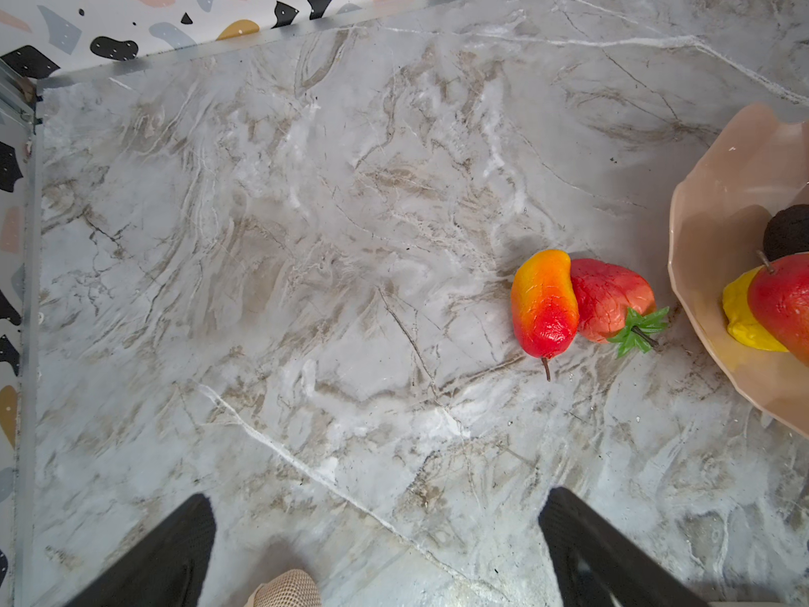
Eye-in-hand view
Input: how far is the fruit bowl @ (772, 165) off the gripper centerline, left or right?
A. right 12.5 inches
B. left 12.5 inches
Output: A
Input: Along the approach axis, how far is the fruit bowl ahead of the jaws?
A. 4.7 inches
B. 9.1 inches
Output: B
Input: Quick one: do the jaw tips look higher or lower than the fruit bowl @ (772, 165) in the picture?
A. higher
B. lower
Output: B
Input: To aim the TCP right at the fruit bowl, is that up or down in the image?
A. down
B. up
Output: B
